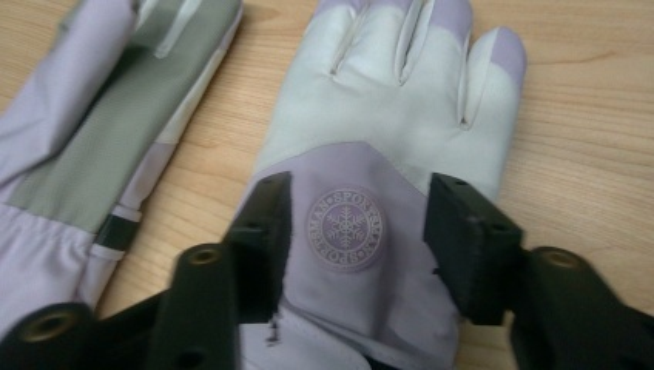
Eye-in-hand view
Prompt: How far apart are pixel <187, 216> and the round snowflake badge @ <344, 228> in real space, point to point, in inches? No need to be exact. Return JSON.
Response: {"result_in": 4}

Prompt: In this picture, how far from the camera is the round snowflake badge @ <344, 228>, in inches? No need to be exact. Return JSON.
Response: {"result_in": 4}

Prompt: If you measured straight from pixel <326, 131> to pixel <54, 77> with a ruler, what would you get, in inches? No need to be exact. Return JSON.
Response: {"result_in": 6}

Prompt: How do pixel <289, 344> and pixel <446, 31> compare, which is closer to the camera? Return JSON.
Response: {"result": "pixel <289, 344>"}

